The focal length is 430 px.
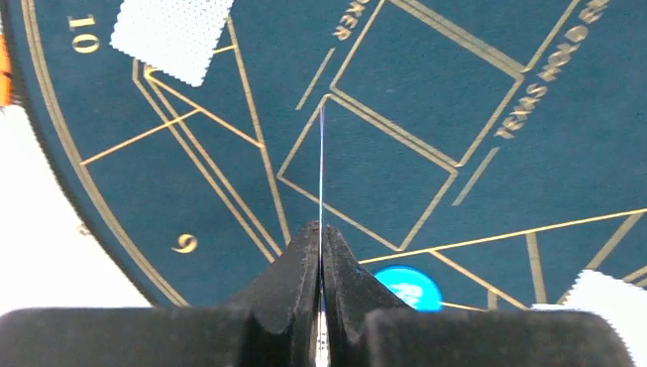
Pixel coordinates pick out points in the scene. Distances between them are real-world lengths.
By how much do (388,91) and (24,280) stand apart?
0.305m

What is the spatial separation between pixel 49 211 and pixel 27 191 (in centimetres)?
2.1

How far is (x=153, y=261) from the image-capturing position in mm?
290

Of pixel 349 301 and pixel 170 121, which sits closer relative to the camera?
pixel 349 301

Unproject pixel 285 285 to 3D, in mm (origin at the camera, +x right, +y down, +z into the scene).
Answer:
(-8, 21, 90)

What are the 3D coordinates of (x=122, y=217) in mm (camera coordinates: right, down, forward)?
(-134, 23, 287)

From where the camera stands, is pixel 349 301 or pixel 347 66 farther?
pixel 347 66

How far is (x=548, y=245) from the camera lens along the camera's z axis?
0.826 feet

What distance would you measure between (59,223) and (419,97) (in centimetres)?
27.5

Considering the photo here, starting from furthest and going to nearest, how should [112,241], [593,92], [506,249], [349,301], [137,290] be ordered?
1. [137,290]
2. [112,241]
3. [506,249]
4. [593,92]
5. [349,301]

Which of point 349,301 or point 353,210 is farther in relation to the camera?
point 353,210

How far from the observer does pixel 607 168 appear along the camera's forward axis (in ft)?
0.781

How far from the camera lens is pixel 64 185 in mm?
290

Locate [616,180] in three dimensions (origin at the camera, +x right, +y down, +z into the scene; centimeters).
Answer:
(16.6, -0.2, 23.8)

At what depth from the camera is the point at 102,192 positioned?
0.285 meters

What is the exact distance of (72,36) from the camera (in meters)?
0.266

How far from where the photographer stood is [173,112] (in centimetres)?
26.7

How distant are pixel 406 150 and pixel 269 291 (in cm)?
18.0

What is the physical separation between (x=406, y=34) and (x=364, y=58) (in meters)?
0.027

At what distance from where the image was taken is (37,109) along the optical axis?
279mm

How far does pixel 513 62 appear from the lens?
0.766ft

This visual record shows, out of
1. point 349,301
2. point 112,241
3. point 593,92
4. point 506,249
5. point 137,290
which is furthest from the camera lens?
point 137,290

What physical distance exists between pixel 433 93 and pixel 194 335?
0.231 metres
